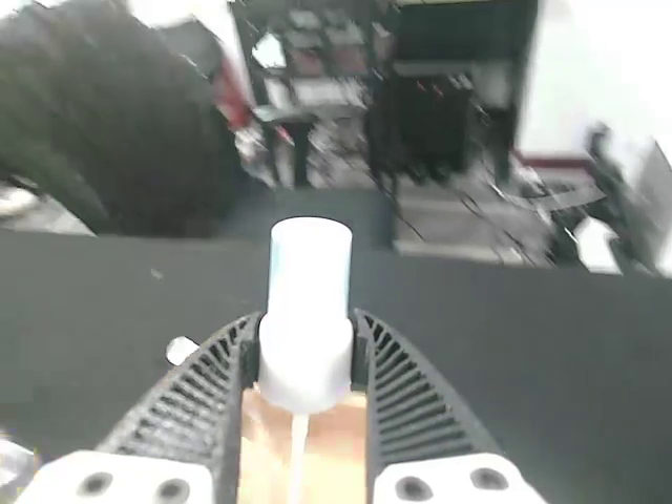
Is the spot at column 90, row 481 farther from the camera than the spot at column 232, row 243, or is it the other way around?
the spot at column 232, row 243
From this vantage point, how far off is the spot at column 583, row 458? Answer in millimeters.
about 350 millimetres
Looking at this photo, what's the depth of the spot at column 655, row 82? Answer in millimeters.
about 1347 millimetres
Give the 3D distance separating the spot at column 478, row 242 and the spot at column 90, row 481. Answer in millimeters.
about 1601 millimetres
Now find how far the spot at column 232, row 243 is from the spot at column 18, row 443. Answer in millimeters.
about 284 millimetres
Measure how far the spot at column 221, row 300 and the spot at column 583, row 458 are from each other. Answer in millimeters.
about 358 millimetres
